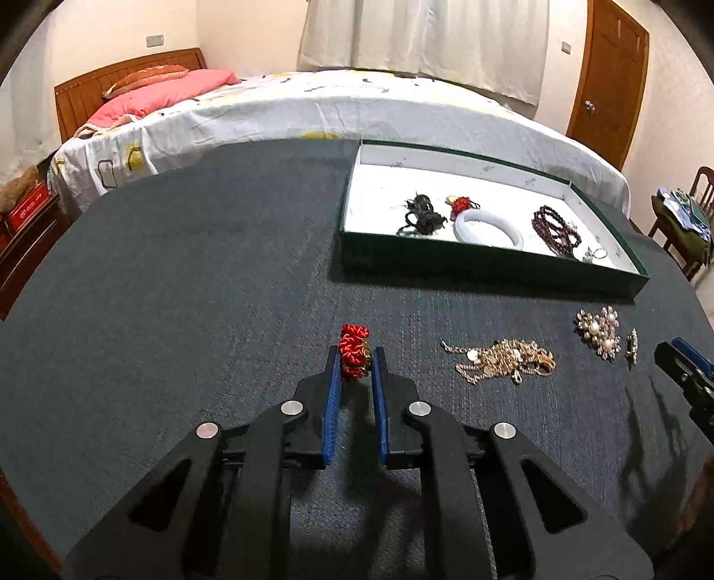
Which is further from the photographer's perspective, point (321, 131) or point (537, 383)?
point (321, 131)

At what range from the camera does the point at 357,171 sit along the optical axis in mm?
282

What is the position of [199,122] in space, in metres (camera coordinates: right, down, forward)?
(-0.374, -0.394, 0.483)

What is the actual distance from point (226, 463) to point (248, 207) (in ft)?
0.801

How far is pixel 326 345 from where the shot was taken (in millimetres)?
153

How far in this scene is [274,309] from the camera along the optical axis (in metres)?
0.169

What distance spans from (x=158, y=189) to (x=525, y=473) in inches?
17.68

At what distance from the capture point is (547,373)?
14.1cm

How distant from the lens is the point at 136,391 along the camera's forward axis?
0.388 feet

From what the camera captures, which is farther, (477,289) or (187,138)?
(187,138)

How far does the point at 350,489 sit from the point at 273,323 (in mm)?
104

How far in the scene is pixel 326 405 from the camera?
82 mm

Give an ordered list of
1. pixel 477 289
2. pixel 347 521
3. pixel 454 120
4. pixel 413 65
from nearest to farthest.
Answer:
1. pixel 347 521
2. pixel 477 289
3. pixel 454 120
4. pixel 413 65

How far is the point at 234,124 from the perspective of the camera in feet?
1.598

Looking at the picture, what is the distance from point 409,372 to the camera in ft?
0.472

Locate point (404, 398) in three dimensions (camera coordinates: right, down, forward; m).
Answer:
(0.016, 0.037, 0.086)

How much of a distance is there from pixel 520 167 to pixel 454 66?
161.2 centimetres

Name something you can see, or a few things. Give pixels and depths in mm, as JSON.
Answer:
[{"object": "black ornament", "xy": [422, 217], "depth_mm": 226}, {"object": "red knotted ornament", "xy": [353, 350], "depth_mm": 115}]
